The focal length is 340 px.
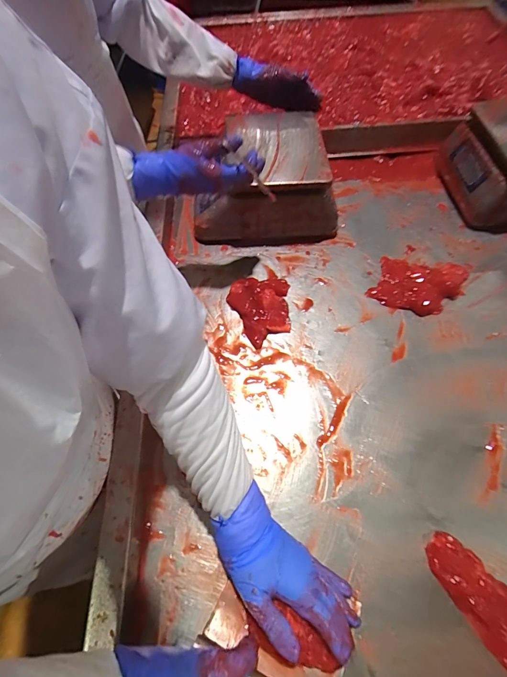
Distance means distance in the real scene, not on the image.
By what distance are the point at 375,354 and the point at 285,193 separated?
321mm

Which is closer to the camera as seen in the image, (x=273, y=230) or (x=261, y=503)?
(x=261, y=503)

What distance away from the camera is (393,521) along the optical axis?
1.466 ft

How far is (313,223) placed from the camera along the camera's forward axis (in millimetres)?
661

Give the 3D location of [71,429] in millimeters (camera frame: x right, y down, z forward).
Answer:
(-121, 61, 226)

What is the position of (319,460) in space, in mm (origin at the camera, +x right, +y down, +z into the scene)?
(94, 174, 483)

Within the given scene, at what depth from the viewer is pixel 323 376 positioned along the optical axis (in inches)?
21.49

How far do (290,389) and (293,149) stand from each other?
0.45 m

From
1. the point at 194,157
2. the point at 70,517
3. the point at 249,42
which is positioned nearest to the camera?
the point at 70,517

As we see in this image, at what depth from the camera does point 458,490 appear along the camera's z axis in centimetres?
46.5

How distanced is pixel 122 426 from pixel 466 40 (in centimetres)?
143.8

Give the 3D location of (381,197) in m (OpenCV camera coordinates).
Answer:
(0.292, -0.323, 0.773)

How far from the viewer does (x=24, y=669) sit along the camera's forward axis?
25.9cm

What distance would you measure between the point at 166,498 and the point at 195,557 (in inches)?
3.18

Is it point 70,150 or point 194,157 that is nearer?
point 70,150

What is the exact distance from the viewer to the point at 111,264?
23.4 centimetres

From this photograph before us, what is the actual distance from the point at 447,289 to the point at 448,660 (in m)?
0.53

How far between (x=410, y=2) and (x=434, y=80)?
1.556 feet

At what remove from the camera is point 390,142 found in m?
0.79

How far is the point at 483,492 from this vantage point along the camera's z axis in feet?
1.52

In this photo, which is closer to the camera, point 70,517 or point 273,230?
point 70,517

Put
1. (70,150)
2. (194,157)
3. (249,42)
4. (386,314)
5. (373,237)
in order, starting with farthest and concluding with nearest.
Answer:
1. (249,42)
2. (373,237)
3. (386,314)
4. (194,157)
5. (70,150)

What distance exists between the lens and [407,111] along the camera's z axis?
0.83 metres
